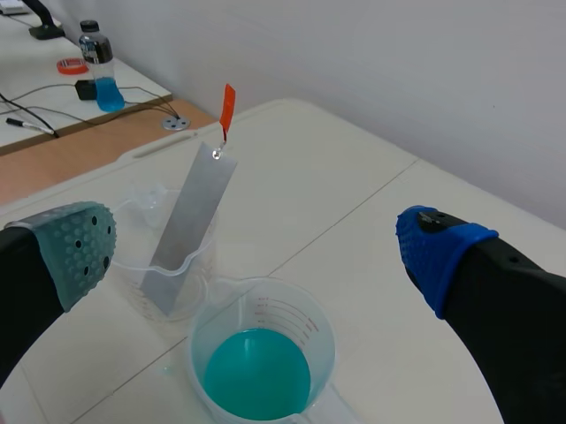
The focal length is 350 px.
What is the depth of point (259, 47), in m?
0.749
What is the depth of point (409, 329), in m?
0.326
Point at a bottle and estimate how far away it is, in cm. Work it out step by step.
Pixel: (95, 44)
Endpoints: (90, 68), (112, 61)
Apparent size = √((112 − 90)² + (68 − 61)²) = 23 px
Real size ≈ 5.8 cm
Distance from the camera = focal length × real size ÷ apparent size = 350 × 5.8 ÷ 23 = 88.3 cm
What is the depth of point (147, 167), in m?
0.461
